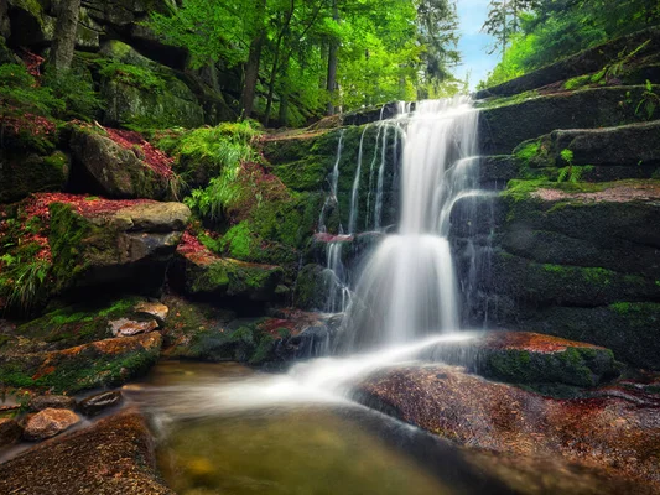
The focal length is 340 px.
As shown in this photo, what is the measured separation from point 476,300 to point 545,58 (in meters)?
10.4

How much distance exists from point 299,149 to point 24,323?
732 centimetres

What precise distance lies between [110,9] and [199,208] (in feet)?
28.1

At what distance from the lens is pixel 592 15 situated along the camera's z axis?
9674mm

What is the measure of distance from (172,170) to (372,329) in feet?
21.9

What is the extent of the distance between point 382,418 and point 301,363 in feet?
7.17

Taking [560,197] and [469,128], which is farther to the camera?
[469,128]

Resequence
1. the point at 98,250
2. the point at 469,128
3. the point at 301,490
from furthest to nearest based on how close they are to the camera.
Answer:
1. the point at 469,128
2. the point at 98,250
3. the point at 301,490

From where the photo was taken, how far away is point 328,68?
1517cm

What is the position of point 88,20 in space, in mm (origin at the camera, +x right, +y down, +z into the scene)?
(-7778, -7319, 10811)

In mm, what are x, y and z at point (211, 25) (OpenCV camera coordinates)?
(-3750, -7007, 10658)

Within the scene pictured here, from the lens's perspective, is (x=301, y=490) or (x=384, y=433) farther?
(x=384, y=433)

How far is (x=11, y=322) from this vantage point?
5.34 m

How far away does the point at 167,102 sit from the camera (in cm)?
1082

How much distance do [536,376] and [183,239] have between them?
7270mm

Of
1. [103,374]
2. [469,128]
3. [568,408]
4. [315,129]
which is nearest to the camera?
[568,408]

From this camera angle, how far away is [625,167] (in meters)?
5.56

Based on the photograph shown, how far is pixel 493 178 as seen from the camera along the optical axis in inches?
269

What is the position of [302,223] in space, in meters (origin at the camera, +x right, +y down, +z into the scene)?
(-0.69, -0.61, 8.53)

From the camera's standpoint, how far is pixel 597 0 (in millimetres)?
9232

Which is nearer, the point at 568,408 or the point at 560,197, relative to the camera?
the point at 568,408

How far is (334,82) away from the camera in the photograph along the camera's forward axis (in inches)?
606

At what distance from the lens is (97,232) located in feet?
18.7
